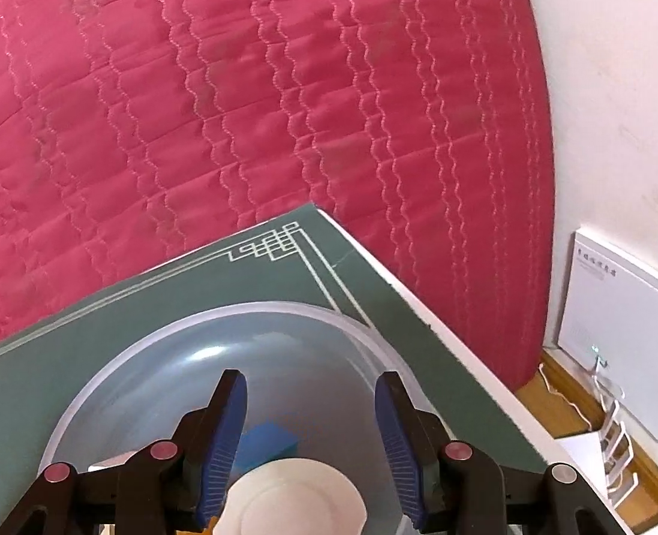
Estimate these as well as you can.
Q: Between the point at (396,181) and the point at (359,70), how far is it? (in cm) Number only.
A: 16.0
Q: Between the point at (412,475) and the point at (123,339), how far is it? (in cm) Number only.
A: 31.4
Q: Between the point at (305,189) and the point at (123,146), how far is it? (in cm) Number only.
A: 23.4
